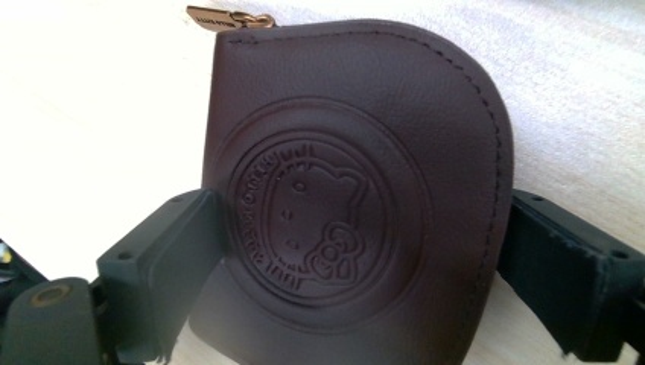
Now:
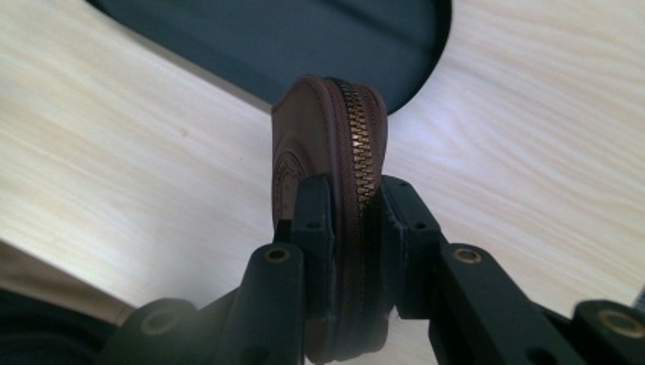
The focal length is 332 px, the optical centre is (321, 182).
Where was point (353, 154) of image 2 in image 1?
moved
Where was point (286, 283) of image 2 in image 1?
on the gripper
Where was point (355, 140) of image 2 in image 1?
moved
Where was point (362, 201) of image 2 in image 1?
moved
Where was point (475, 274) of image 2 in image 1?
on the gripper
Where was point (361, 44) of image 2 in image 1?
out of view
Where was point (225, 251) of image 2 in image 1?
hidden
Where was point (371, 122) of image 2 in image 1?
moved
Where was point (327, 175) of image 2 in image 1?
moved
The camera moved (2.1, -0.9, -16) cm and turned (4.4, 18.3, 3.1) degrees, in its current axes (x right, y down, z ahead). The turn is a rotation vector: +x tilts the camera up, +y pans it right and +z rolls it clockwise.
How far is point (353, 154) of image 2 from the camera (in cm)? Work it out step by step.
Same point in image 1: it moved, so can't triangulate
Depth ≈ 9.9 cm
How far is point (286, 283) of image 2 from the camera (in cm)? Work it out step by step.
Same point in image 1: it moves with the camera, so can't triangulate
Depth ≈ 6.1 cm
